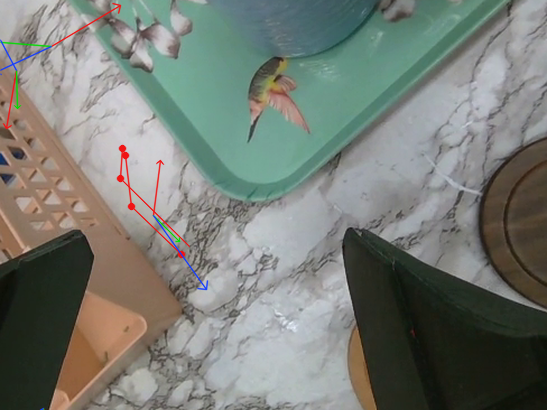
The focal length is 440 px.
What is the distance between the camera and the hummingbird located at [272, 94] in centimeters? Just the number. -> 27.4
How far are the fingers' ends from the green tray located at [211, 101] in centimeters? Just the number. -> 15.9
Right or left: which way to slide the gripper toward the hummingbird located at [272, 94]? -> right
